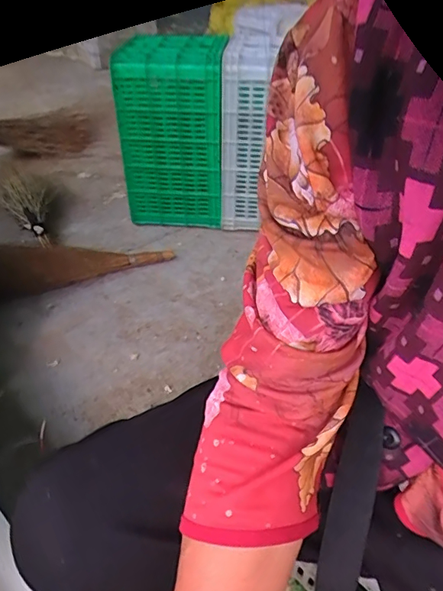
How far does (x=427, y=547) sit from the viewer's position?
34.5 centimetres

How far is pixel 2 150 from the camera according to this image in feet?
5.285

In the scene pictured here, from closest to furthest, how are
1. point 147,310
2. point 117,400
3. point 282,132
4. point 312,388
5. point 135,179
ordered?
point 282,132
point 312,388
point 117,400
point 147,310
point 135,179

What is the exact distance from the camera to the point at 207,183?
4.987 feet

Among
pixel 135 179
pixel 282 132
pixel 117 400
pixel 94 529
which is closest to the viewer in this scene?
pixel 282 132

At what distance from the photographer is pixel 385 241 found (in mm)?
246

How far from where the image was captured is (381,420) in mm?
365

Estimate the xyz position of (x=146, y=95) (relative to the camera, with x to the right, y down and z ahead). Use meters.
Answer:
(-0.217, -0.575, 1.345)

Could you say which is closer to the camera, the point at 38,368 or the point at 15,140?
the point at 38,368

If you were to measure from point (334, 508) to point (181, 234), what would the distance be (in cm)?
125.6

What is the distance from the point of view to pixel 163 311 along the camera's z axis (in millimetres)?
1241

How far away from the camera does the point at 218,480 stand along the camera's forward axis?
0.292 m

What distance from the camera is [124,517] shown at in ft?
1.164

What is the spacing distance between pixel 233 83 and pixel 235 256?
19.29 inches

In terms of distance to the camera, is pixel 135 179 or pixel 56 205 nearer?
pixel 135 179

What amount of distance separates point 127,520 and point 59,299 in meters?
1.001

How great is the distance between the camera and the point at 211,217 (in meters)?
1.568

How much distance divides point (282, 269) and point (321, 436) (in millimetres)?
112

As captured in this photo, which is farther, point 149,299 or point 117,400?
point 149,299

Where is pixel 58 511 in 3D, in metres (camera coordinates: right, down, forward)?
(-0.122, 0.162, 0.349)

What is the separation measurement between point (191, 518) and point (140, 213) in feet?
4.371

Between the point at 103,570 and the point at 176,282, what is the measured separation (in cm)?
99.1

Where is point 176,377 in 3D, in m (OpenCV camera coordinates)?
(-0.101, 0.185, 1.053)
